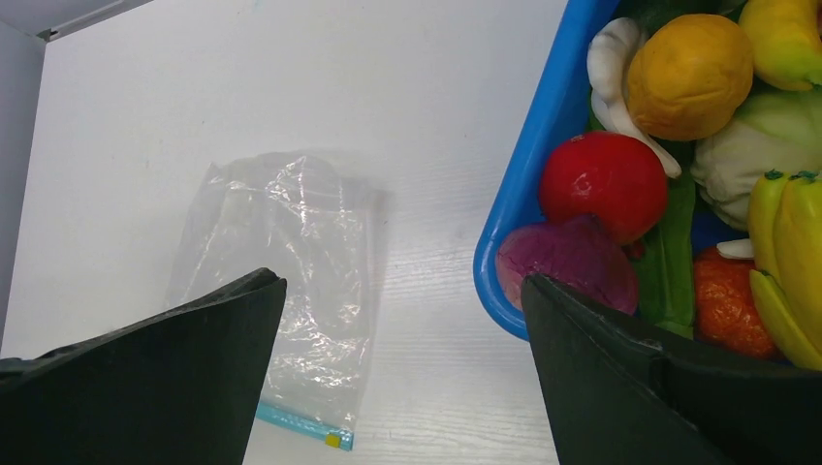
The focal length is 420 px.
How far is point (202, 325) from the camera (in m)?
0.09
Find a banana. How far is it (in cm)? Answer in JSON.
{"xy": [777, 21], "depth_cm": 21.8}
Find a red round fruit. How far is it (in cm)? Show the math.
Pixel: (603, 179)
Opposite edges: (545, 164), (666, 204)
Size in the image = sqrt((666 - 545)^2 + (204 - 164)^2) = 127 px
Physical size ≈ 7.1 cm
Depth = focal length * physical size / size in the image = 420 * 7.1 / 127 = 23.5 cm
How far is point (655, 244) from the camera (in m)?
0.27
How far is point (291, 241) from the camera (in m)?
0.46
